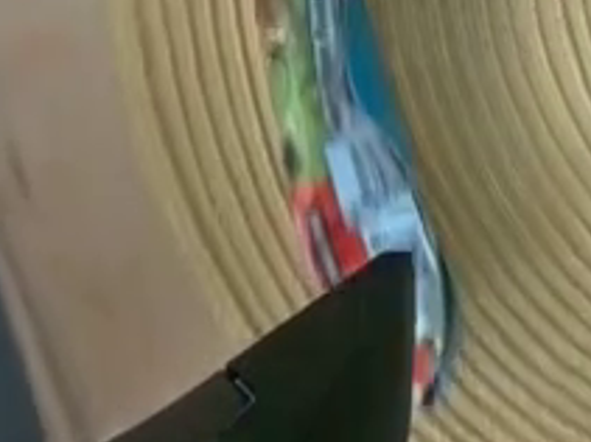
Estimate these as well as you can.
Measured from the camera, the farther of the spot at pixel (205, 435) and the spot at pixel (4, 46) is the spot at pixel (4, 46).
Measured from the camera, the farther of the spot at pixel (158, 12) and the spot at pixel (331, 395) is the spot at pixel (158, 12).
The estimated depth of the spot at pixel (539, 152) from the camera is 7.6 inches.
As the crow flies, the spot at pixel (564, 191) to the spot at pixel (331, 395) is 5.3 inches.
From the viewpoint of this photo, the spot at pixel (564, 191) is 7.6 inches away.
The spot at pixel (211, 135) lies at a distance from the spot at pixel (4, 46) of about 2.1 inches.
